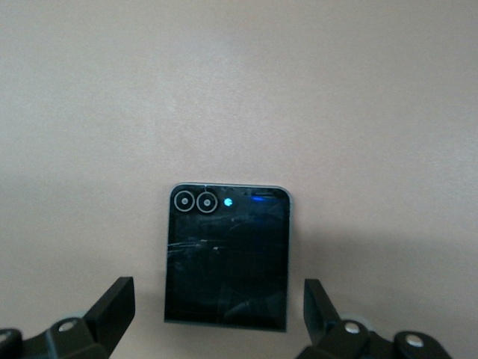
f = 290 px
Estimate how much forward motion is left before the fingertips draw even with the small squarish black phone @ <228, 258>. 0.3 inches along the approach axis.
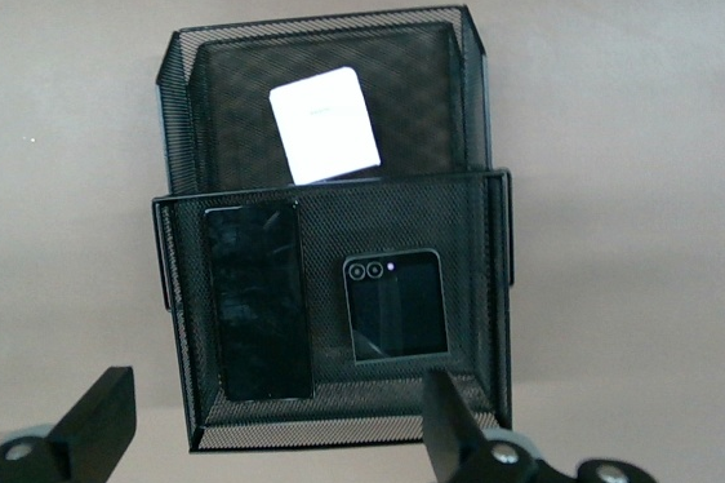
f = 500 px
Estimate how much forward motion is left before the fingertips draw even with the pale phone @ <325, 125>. 10.3 inches along the approach axis.
